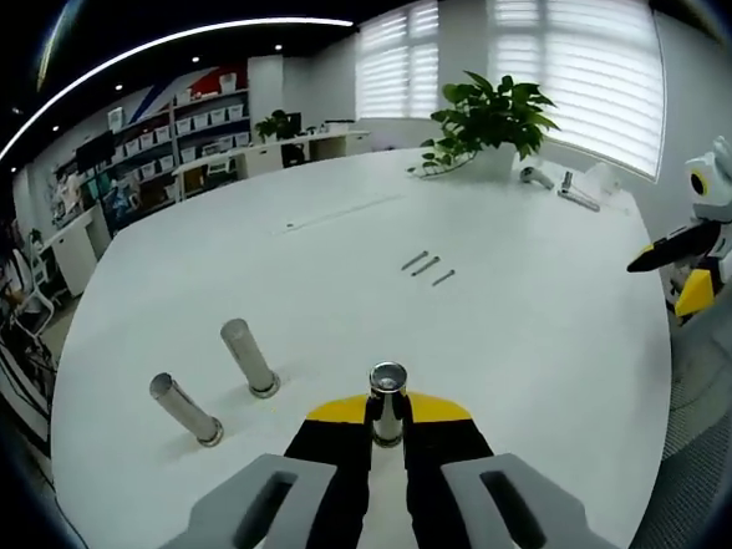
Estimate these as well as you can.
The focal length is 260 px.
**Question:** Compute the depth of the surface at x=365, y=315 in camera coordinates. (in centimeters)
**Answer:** 25.0 centimeters

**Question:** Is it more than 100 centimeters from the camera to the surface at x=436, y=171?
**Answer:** no

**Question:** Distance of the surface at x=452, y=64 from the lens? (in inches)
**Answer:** 82.8 inches

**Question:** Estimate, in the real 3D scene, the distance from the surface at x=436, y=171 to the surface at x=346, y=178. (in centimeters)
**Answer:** 28.4 centimeters

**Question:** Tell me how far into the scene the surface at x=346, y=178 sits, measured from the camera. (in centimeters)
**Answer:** 72.2 centimeters

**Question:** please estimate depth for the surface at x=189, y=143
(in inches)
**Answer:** 137.0 inches

